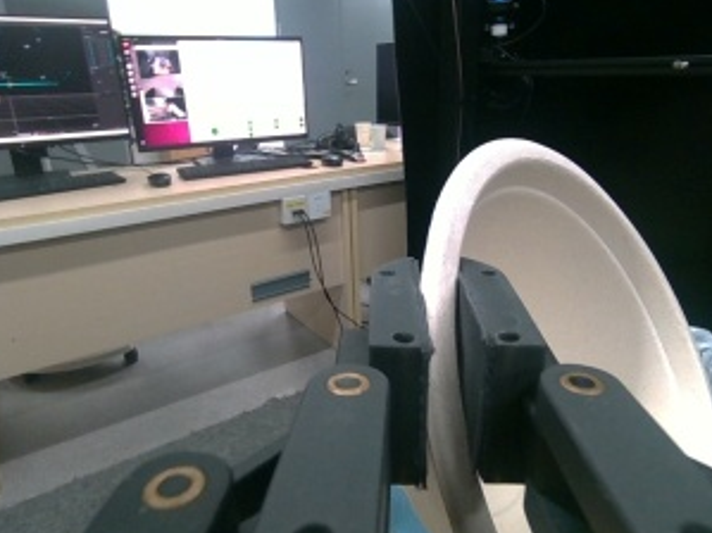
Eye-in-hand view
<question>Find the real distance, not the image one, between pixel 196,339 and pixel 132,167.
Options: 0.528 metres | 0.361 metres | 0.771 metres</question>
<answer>0.771 metres</answer>
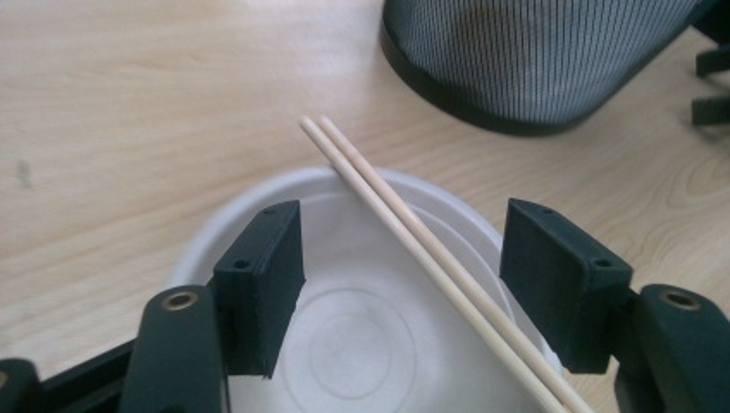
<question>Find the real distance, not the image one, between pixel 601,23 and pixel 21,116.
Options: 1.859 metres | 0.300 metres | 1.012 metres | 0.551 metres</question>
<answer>0.300 metres</answer>
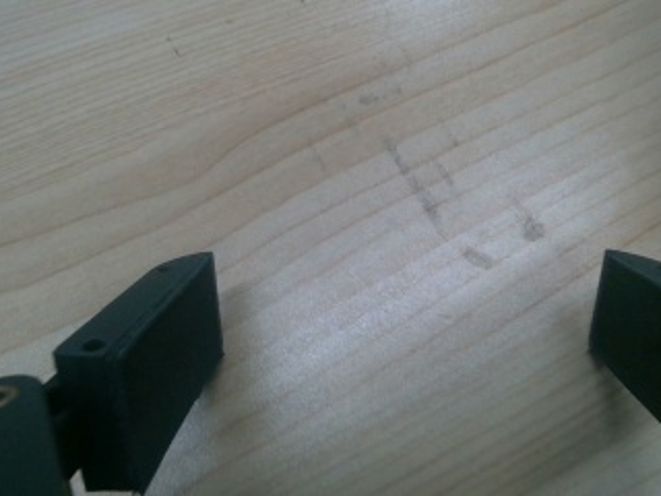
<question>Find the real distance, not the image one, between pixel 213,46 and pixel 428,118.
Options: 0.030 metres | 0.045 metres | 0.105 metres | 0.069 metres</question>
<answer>0.069 metres</answer>
